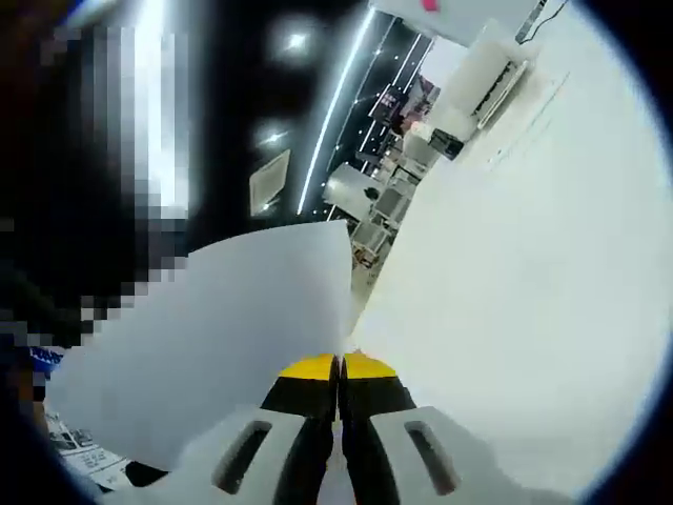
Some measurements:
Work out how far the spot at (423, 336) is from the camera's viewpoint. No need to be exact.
I'd estimate 25 centimetres.
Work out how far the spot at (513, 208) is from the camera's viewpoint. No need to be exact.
I'd estimate 20 centimetres.
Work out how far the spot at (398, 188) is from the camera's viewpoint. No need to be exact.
I'd estimate 301 centimetres.
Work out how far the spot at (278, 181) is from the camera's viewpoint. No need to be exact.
I'd estimate 353 centimetres.
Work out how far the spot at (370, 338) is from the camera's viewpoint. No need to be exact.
I'd estimate 43 centimetres.
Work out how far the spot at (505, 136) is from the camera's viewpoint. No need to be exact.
I'd estimate 29 centimetres.
